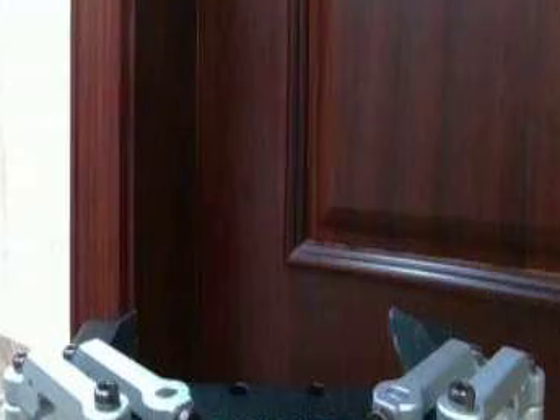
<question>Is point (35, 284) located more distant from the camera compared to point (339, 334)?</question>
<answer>Yes</answer>
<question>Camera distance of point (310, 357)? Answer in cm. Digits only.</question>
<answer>55.3</answer>
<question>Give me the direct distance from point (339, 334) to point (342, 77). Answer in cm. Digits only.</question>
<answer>18.8</answer>
